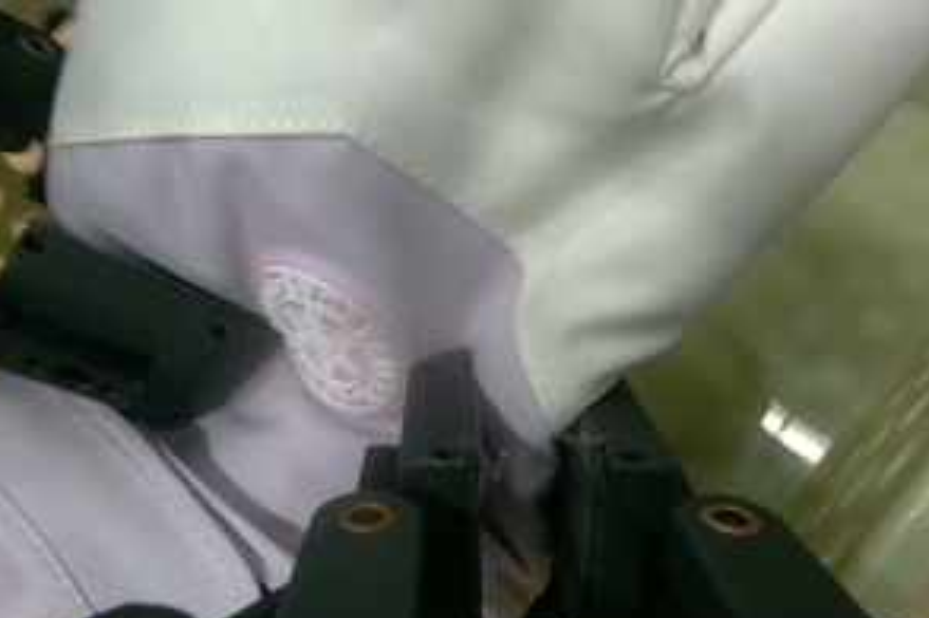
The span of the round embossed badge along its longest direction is 0.022 meters.
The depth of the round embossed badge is 0.092 meters.
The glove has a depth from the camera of 0.080 meters.
